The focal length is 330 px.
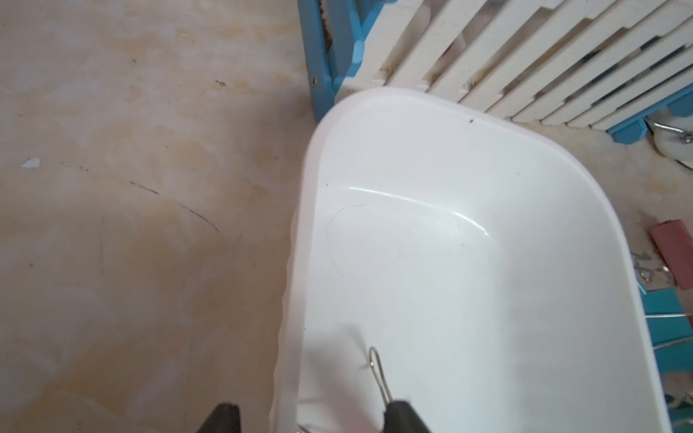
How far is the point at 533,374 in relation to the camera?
0.193 m

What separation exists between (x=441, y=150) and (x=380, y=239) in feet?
0.179

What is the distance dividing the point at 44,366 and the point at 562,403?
9.44 inches

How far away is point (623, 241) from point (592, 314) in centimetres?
3.6

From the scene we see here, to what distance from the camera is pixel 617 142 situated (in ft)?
1.091

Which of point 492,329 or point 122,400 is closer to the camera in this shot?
point 122,400

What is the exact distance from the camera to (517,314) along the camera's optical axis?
8.17 inches

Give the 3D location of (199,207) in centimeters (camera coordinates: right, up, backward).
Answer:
(-7.5, 0.4, -15.9)

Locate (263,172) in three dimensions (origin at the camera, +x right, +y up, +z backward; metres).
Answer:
(-0.047, 0.023, -0.180)

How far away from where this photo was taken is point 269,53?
0.683 ft

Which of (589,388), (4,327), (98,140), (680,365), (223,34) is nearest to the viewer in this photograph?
(4,327)

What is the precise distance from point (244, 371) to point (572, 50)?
0.824 feet

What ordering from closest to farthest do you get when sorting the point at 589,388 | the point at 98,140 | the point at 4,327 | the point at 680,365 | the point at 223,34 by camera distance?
the point at 4,327 → the point at 98,140 → the point at 589,388 → the point at 223,34 → the point at 680,365

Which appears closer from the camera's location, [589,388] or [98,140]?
[98,140]

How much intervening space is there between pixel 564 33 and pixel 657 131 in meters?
0.218

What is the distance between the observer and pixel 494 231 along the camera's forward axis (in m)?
0.220

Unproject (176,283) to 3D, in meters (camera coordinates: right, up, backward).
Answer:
(-0.079, -0.029, -0.144)

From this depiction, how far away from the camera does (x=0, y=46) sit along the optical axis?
0.144 m

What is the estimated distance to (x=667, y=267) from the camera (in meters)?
0.302

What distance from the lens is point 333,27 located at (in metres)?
0.179

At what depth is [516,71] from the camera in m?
0.226

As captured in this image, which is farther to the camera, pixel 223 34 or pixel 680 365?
pixel 680 365

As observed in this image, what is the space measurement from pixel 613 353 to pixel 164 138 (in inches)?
9.38
